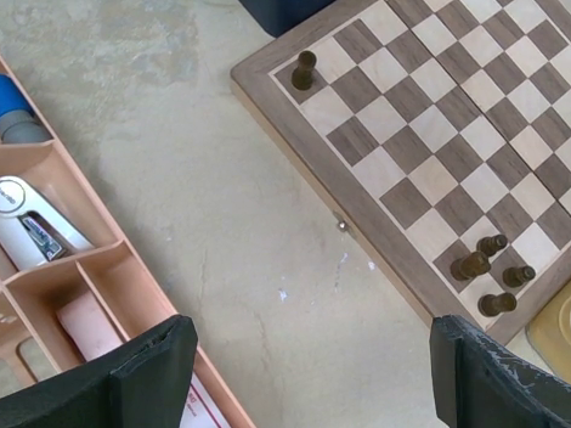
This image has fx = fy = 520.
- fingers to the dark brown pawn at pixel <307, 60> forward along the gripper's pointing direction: 0.258 meters
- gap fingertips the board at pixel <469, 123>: 0.313 meters
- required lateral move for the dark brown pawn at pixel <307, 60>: left
